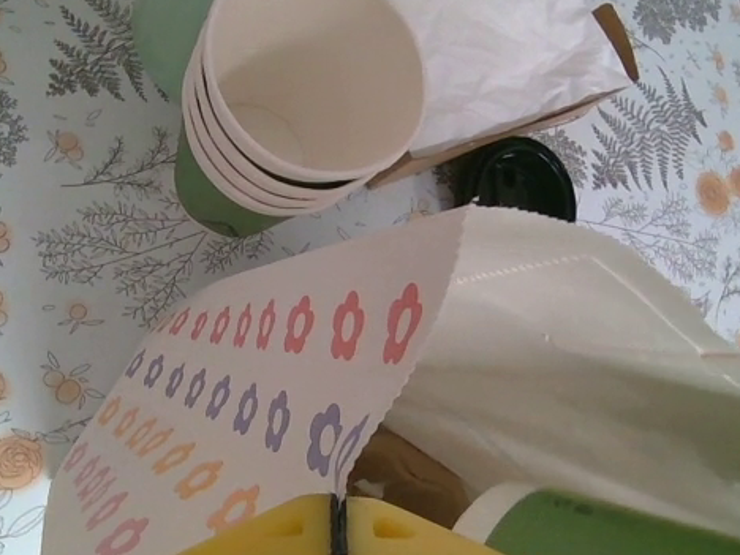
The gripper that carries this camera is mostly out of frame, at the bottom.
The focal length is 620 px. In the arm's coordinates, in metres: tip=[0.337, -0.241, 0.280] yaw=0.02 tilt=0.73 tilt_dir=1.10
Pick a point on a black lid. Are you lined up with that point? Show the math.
Black lid: pixel (516, 171)
Spot straight below the gripper: (146, 448)
Gap right in the picture: about 0.238 m
Gap up in the picture: about 0.179 m
Picture right, in the arm's axes = (cos(yaw), sin(yaw)) = (cos(0.02), sin(0.02)) = (1.000, 0.020)
Picture up, in the arm's axes = (-sin(yaw), cos(yaw)) = (-0.020, 1.000)
Move = gap right * picture right + gap up * picture up = 0.238 * (1.000, 0.020) + 0.179 * (-0.020, 1.000) = (0.234, 0.184) m
New position = tip + move = (0.337, -0.241) + (0.234, 0.184) = (0.571, -0.057) m
Distance to move = sqrt(0.234^2 + 0.184^2) = 0.298 m
Lined up (within 0.02 m)? 0.298 >= 0.02, so no
